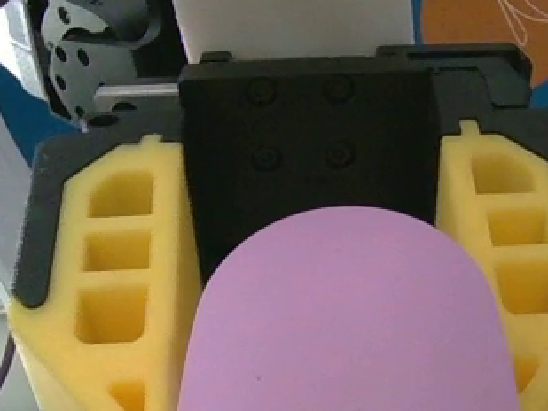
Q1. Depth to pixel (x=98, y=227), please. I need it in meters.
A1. Estimated at 0.116 meters.

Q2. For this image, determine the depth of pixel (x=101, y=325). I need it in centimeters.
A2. It's about 10.9 centimeters away.

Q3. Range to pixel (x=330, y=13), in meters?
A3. Estimated at 0.154 meters.

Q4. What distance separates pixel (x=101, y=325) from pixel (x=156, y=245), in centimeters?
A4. roughly 1.5 centimeters

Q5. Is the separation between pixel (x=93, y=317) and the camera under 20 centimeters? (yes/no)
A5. yes

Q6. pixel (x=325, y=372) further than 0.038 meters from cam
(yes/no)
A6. yes

